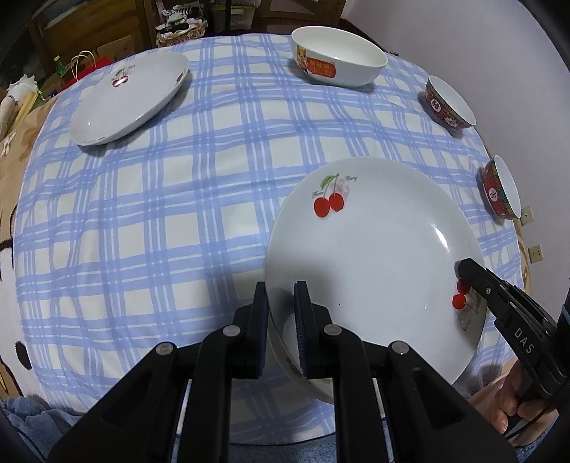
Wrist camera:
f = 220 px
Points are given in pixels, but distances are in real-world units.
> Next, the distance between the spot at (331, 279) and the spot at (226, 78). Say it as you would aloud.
Twenty-six centimetres.
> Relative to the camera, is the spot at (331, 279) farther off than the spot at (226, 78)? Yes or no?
No.
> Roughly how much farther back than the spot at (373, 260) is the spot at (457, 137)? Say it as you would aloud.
Twelve centimetres.
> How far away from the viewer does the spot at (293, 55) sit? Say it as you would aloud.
Twenty-two centimetres.
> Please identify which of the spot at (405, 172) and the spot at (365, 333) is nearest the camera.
The spot at (365, 333).
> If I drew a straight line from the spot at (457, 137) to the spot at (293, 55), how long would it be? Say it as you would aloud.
Thirty-two centimetres.
